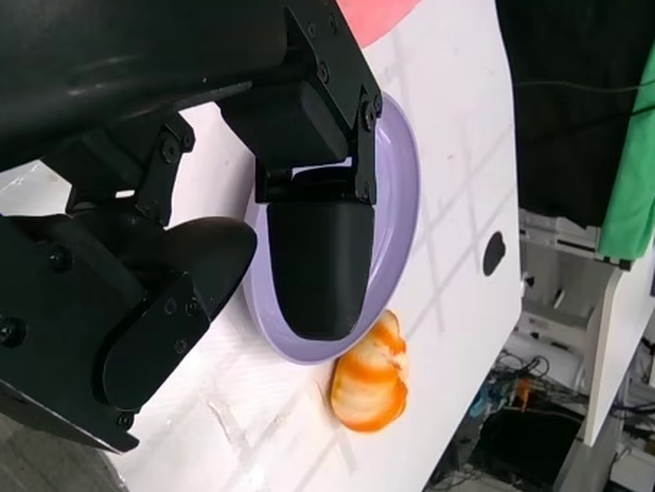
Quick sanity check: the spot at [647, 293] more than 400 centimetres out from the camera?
No.
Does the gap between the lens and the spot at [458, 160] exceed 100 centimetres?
No.
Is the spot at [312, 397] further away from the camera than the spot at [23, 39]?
Yes.
